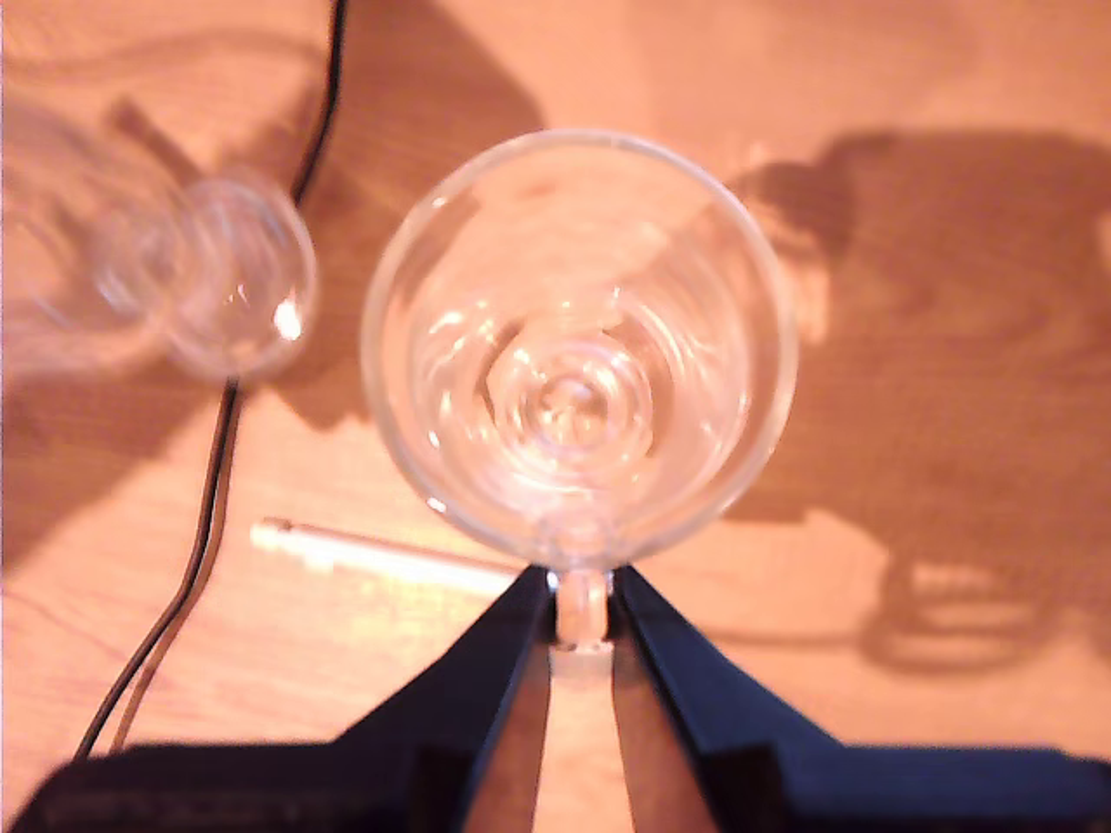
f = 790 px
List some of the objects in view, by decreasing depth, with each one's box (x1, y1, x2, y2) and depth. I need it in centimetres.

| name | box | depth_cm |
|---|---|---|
| black cable | [75, 0, 347, 760] | 29.5 |
| white pen | [250, 519, 519, 597] | 28.9 |

